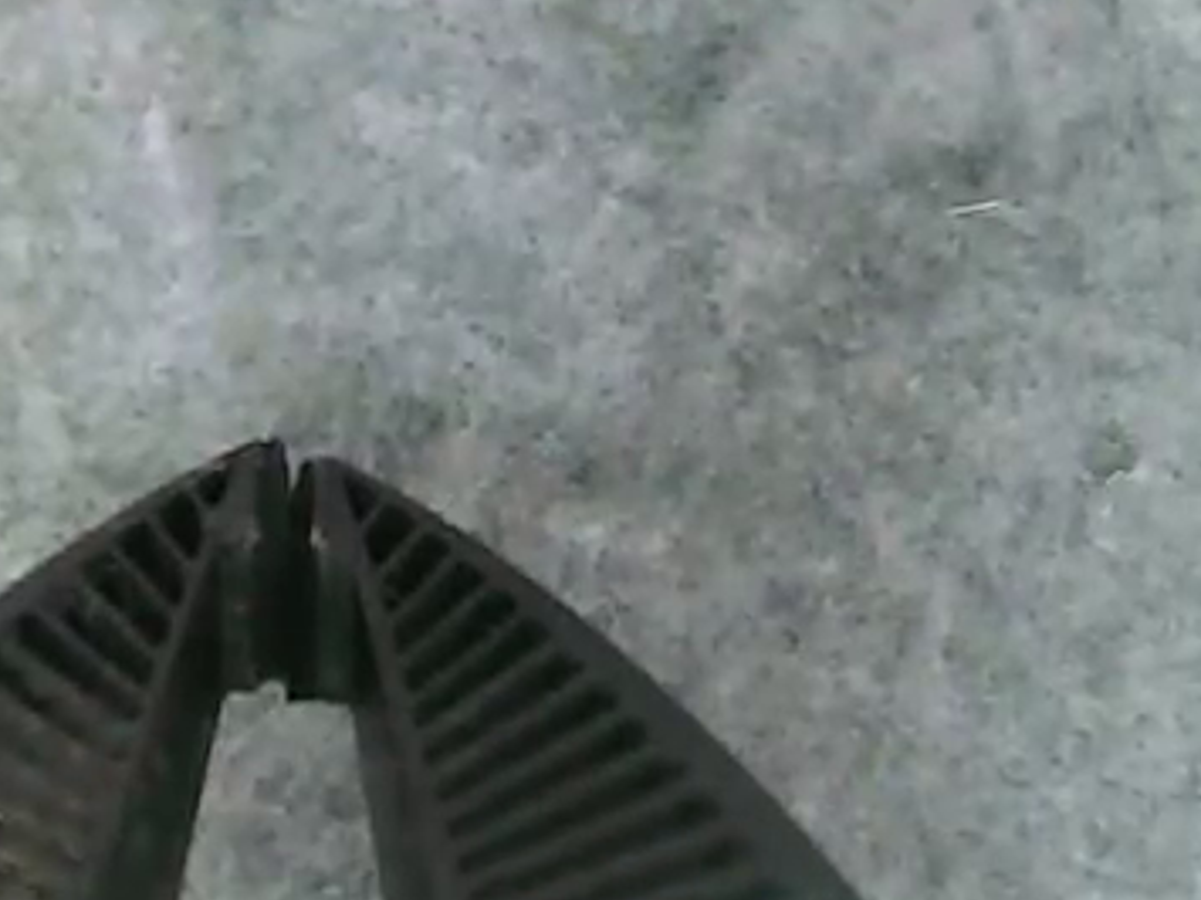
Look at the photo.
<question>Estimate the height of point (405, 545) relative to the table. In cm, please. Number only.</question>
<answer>2.2</answer>
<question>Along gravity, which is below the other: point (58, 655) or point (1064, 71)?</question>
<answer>point (1064, 71)</answer>
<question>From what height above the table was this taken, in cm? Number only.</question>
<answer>13.3</answer>
